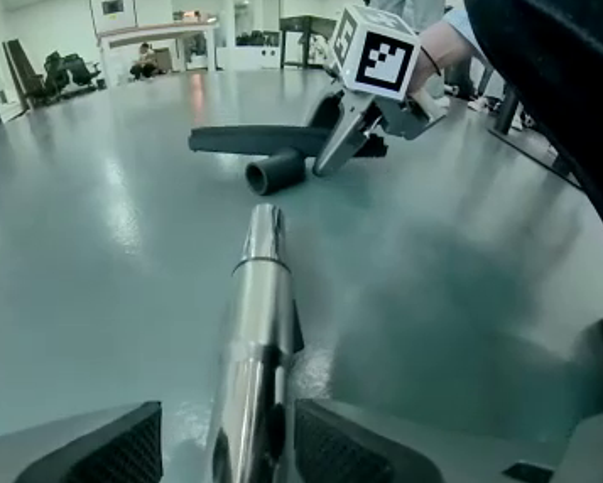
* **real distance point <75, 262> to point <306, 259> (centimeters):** 23.0
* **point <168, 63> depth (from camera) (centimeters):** 531.4
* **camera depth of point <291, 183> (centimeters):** 33.4
